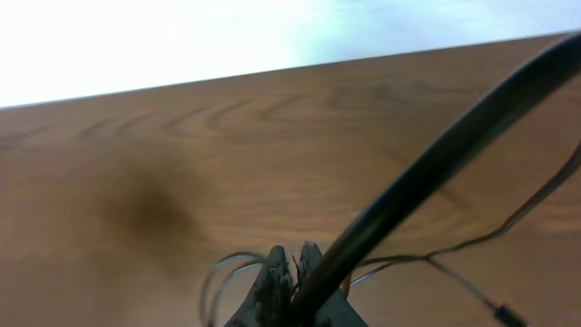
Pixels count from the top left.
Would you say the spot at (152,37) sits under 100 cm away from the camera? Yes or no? Yes.
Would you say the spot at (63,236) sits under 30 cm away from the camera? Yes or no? No.
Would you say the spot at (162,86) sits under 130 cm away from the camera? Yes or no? Yes.
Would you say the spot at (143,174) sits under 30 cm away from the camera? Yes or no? No.
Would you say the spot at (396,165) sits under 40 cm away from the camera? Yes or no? No.
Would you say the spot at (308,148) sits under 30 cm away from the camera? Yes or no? No.
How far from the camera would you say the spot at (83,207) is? 59.2 cm.
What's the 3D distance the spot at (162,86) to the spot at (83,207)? 29.5 cm.
